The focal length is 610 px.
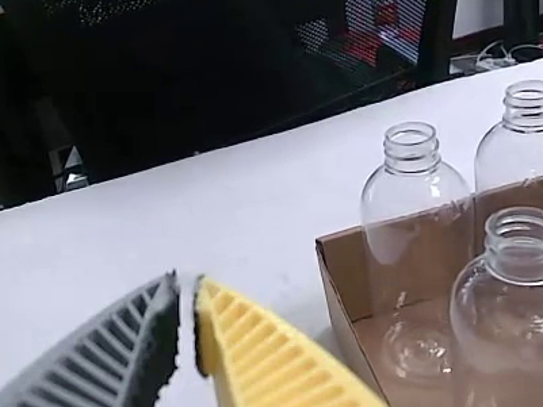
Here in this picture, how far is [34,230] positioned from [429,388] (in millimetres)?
331

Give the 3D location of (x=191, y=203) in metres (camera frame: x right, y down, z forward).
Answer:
(-0.061, 0.000, 0.464)

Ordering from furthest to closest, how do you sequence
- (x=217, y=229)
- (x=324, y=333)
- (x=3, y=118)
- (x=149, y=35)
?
(x=3, y=118), (x=149, y=35), (x=217, y=229), (x=324, y=333)

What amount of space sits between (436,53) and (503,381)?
651mm

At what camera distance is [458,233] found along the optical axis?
10.02 inches

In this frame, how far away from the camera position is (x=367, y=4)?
0.704 m

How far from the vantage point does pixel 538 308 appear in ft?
0.591

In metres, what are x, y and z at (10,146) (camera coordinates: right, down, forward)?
(-0.961, -0.207, 2.182)

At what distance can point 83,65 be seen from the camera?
0.660 m

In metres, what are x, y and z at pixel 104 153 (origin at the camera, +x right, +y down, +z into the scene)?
(-0.211, -0.063, 0.758)

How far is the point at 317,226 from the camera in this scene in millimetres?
405

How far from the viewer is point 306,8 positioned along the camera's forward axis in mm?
686

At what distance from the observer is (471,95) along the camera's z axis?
0.503 meters

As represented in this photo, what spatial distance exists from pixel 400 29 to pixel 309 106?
144 millimetres

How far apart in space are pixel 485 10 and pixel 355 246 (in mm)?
2534

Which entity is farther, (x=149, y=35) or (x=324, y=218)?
(x=149, y=35)

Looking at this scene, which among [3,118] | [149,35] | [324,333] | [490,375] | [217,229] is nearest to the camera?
[490,375]

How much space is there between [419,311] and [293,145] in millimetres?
246

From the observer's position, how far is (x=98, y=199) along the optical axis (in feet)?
1.641

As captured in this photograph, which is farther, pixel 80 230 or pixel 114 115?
pixel 114 115

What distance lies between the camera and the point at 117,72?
676 mm

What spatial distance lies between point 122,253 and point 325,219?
5.65 inches
